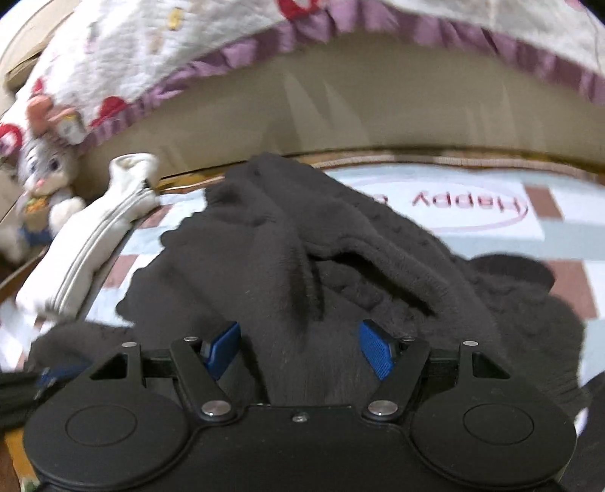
1. Pixel (440, 63) vs pixel (266, 150), which is nearer the lens?
pixel (440, 63)
2. How far back is pixel (250, 100) relative to pixel (482, 371), as seen by the camera? (Unit: cm)
30.9
3. I want to know how far pixel (153, 251) is from the camera. (Unit: cm)
37.7
4. How far away from the viewer does pixel (124, 144) sit? (Unit: cm)
50.3
5. What's the depth of pixel (218, 111) in this frame? (Unit: cm)
40.6
6. How long would a straight line from pixel (440, 63) to pixel (266, 150) be? (Unit: cm)
32.1
7. How far off is pixel (482, 371) from pixel (218, 111)? (Unit: cm)
48.4
